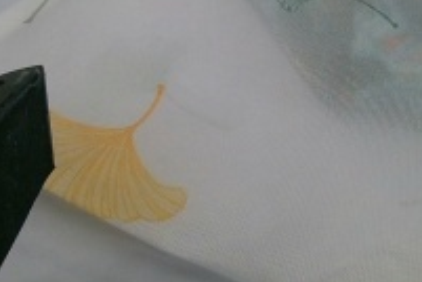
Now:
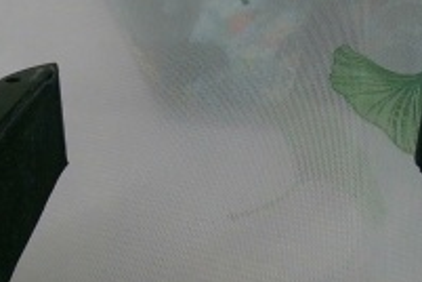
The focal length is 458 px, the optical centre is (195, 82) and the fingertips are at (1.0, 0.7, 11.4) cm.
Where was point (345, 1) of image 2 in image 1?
out of view
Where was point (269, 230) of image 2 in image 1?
out of view
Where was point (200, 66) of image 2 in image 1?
[362, 77]
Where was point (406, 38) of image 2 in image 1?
out of view
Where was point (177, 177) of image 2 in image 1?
[353, 168]
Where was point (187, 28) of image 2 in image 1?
[347, 44]
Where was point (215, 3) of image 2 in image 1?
[368, 25]
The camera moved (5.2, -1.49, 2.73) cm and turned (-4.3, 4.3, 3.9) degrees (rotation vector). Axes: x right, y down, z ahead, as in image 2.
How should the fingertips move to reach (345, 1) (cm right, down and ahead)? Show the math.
Match in image 1: out of view, so can't triangulate
Estimated depth ≈ 18.2 cm
Right of the camera = (x - centre x) · depth / focal length = (345 - 195) · 18.2 / 458 = 6.0 cm
Down from the camera = (y - centre y) · depth / focal length = (1 - 82) · 18.2 / 458 = -3.2 cm
Offset = (right, down, depth) - fingertips = (6.0, -3.2, 18.2) - (1.0, 0.7, 11.4) = (5.0, -3.9, 6.8) cm
Between the fingers? no
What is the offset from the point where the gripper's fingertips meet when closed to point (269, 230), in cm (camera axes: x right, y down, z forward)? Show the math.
Match in image 1: out of view, so can't triangulate
Estimated depth ≈ 13.8 cm
Right of the camera = (x - centre x) · depth / focal length = (269 - 195) · 13.8 / 458 = 2.2 cm
Down from the camera = (y - centre y) · depth / focal length = (230 - 82) · 13.8 / 458 = 4.5 cm
Offset = (right, down, depth) - fingertips = (2.2, 4.5, 13.8) - (1.0, 0.7, 11.4) = (1.2, 3.8, 2.4) cm
Between the fingers? no
